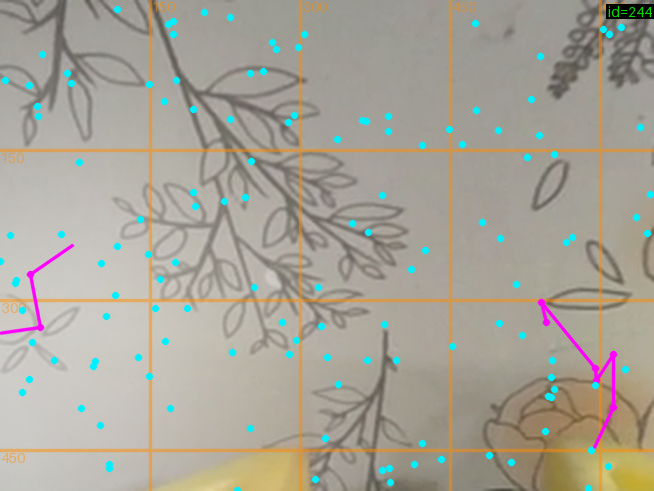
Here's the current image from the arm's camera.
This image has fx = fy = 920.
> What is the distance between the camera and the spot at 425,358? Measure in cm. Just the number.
9.1
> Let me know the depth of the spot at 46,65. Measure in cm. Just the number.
7.6
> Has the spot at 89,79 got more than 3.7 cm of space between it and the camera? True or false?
True
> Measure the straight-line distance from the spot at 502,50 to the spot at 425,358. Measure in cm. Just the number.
3.3
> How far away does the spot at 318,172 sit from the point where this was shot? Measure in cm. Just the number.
8.0
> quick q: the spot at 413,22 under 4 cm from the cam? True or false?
False
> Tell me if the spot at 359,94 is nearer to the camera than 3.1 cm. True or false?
False
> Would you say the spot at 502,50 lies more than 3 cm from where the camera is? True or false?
True
